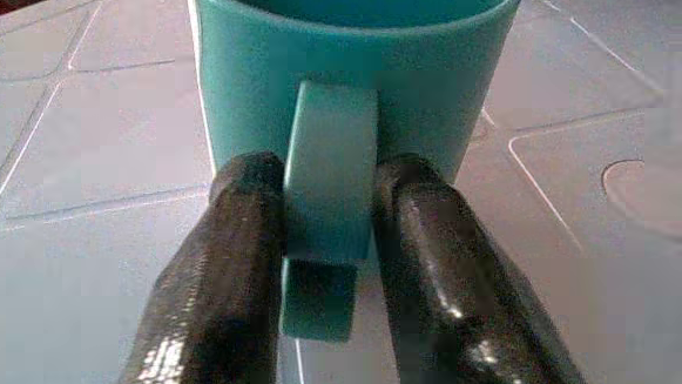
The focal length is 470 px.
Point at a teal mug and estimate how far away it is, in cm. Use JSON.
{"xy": [349, 35], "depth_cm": 8.6}
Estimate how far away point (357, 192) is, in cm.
8.1
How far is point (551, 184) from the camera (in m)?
0.186
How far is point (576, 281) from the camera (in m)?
0.152
